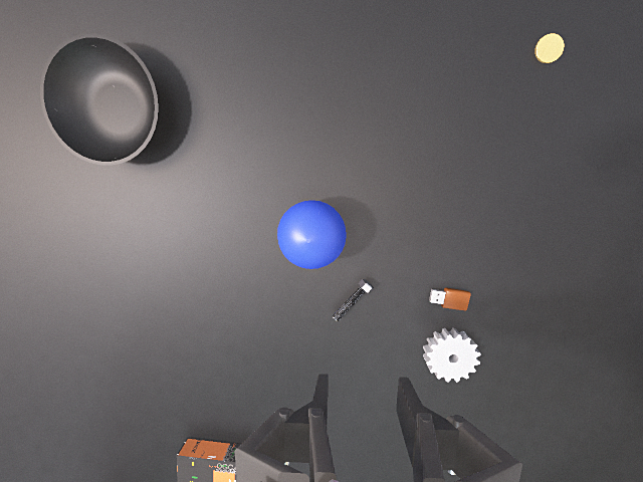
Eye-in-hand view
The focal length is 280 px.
What forward distance along the tool axis separates the fingertips from the bolt?
Answer: 10.5cm
What forward distance along the tool axis separates the fingertips from the gear?
Answer: 9.9cm
What forward distance along the tool axis separates the fingertips from the bowl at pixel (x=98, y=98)?
Answer: 12.1cm
What forward distance along the tool axis separates the fingertips from the coin?
Answer: 11.7cm
